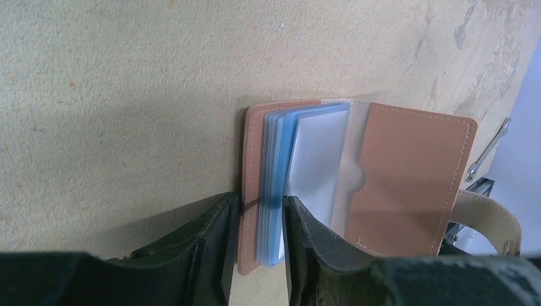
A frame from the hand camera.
I want to know the distance between the gripper fingertips and the card holder seen at (406,145). Tell me briefly. -> Distance is 102 millimeters.
